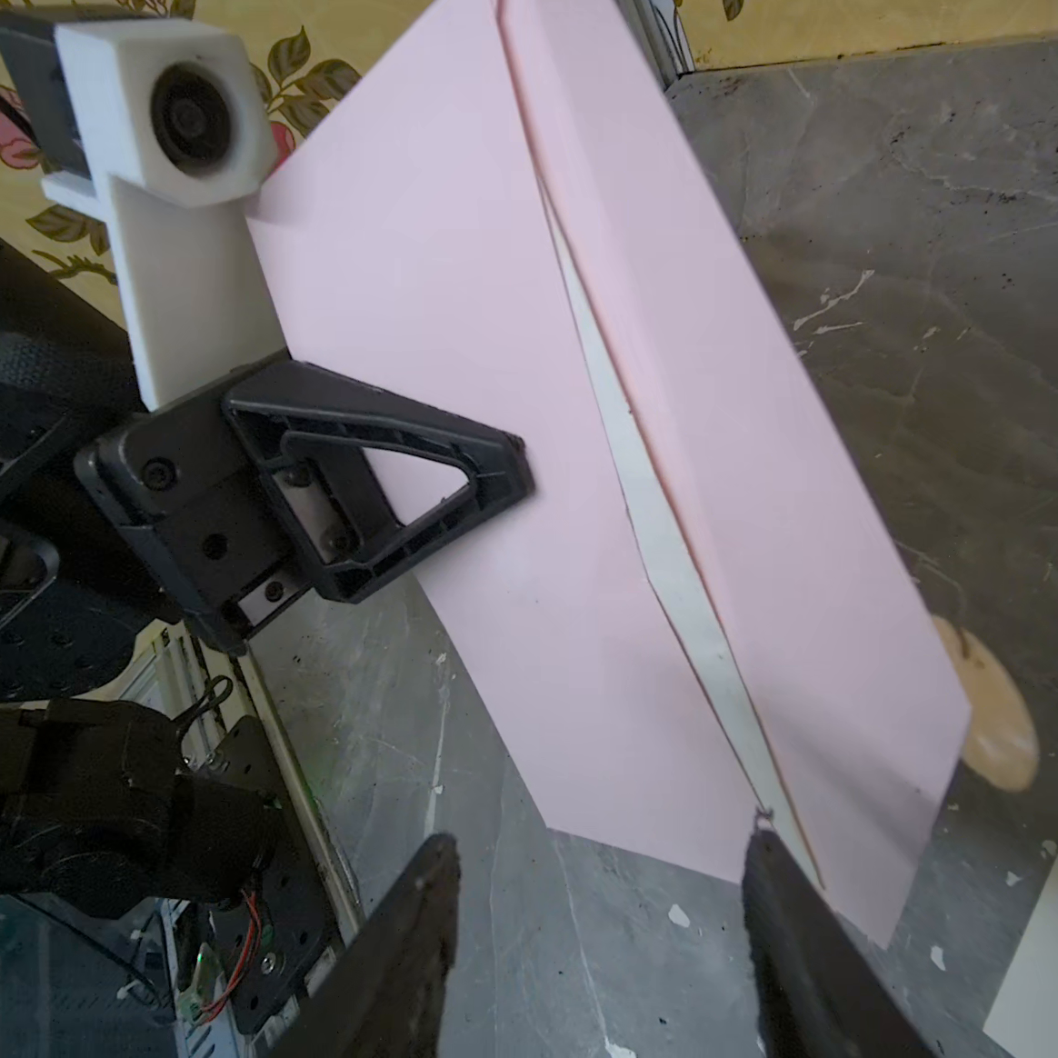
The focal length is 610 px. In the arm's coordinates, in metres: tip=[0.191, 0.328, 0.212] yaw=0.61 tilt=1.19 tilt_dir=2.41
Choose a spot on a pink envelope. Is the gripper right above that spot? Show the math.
Pink envelope: pixel (511, 109)
Going straight down, the gripper lands at: (845, 969)
Error right in the picture ≈ 0.018 m, after correcting for the viewing angle (in raw pixels, the point is left of the landing spot)
Error up in the picture ≈ 0.095 m
Picture right, in the arm's axes = (cos(yaw), sin(yaw)) = (cos(0.61), sin(0.61)) = (0.820, 0.573)
Picture up, in the arm's axes = (-sin(yaw), cos(yaw)) = (-0.573, 0.820)
Move = error right × picture right + error up × picture up = 0.018 × (0.820, 0.573) + 0.095 × (-0.573, 0.820) = (-0.040, 0.088) m
Target = tip + move = (0.191, 0.328) + (-0.040, 0.088) = (0.151, 0.416) m
Distance to move = √((-0.040)² + 0.088²) = 0.097 m
Lined up (within 0.02 m)? 0.097 ≥ 0.02, so no
